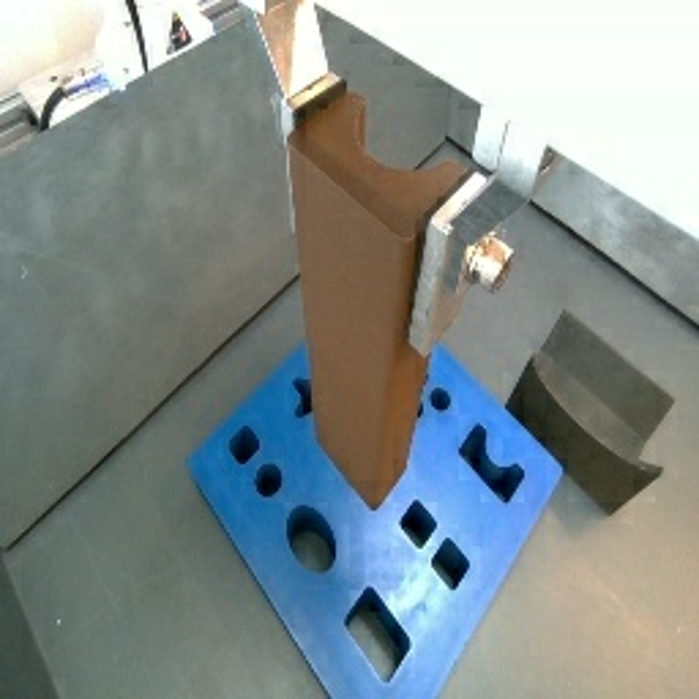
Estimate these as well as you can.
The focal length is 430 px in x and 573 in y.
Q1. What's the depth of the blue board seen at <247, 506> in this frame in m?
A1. 0.339 m

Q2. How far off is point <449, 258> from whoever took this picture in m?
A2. 0.112 m

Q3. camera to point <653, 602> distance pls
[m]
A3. 0.362 m

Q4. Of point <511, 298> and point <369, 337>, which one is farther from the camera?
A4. point <511, 298>

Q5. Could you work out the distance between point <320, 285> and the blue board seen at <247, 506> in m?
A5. 0.226 m

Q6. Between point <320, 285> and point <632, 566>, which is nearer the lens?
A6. point <320, 285>

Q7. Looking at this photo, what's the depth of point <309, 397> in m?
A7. 0.406 m

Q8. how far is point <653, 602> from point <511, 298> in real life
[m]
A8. 0.260 m

